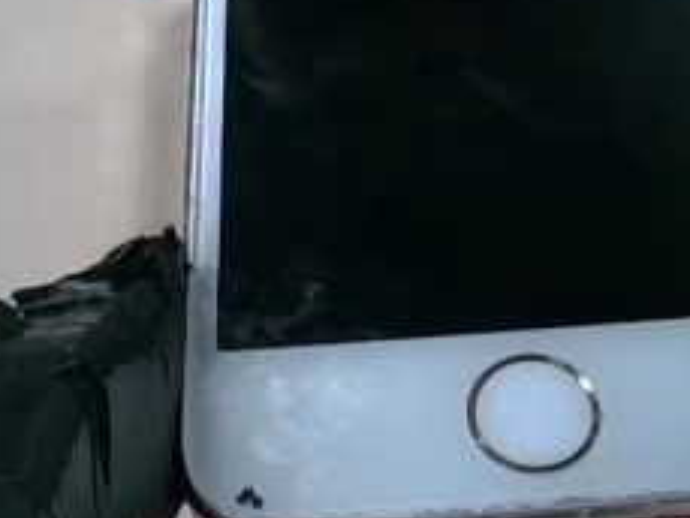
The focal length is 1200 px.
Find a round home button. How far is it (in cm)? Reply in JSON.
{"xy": [534, 414], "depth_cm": 9.3}
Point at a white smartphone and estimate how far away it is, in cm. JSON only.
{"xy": [519, 299], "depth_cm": 9.9}
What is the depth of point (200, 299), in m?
0.099
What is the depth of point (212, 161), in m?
0.109
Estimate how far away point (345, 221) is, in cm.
10.4
